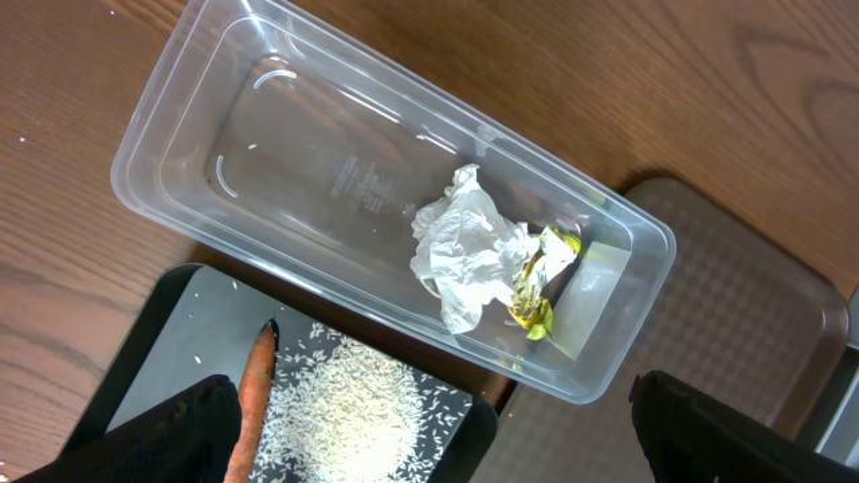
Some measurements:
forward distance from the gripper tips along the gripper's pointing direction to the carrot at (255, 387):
17 centimeters
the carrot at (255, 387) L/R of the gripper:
left
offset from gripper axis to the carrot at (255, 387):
left by 13 centimeters, down by 17 centimeters
